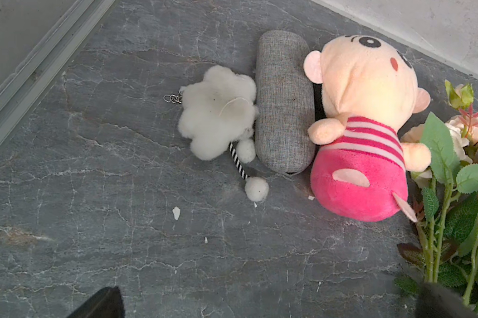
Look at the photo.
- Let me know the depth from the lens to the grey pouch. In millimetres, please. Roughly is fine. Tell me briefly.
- Looks like 305 mm.
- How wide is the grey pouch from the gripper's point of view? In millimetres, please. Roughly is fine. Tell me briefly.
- Close to 60 mm.
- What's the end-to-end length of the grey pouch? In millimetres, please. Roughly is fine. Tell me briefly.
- Somewhere around 157 mm.
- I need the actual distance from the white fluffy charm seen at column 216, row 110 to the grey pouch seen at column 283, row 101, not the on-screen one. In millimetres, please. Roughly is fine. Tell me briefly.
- 68 mm or so.
